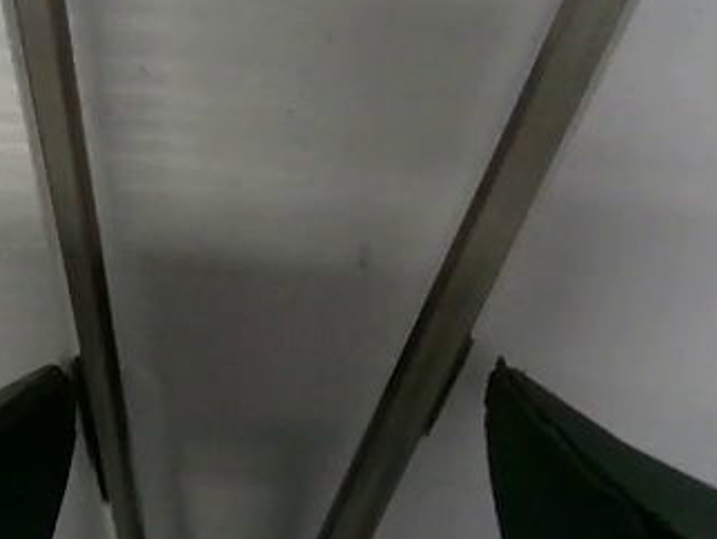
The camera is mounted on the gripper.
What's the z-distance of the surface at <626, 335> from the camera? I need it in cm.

15.3 cm

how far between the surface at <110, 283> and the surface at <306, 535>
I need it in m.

0.062 m

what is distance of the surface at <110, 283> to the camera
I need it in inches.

5.5 in

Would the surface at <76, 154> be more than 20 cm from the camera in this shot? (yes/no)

no

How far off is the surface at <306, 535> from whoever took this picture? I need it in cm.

16.4 cm

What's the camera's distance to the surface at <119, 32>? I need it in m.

0.124 m

